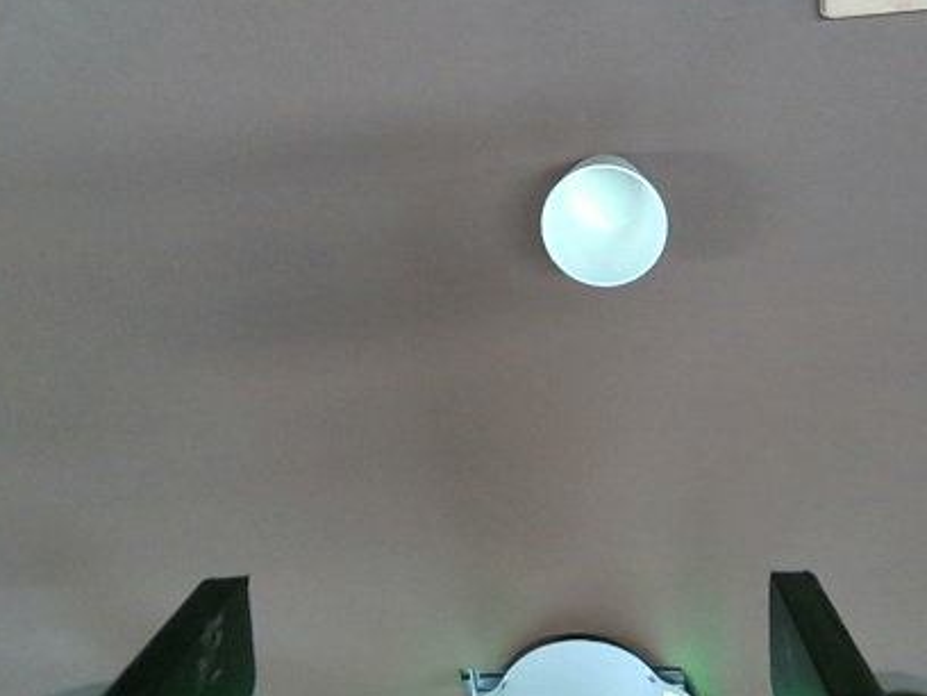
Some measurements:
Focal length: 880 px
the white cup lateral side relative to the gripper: Right.
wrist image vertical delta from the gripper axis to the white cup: 1.7 in up.
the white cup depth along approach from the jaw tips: 16.5 in.
